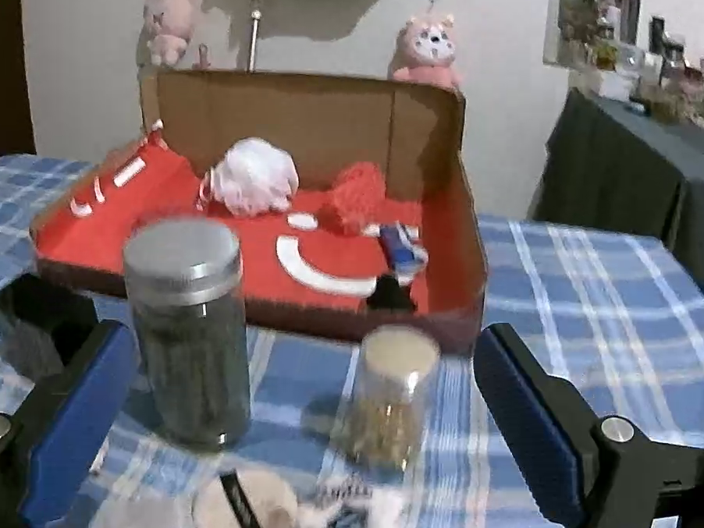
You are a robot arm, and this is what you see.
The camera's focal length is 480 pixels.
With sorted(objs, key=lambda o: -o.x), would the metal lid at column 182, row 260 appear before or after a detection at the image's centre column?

after

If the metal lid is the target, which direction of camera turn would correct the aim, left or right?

left

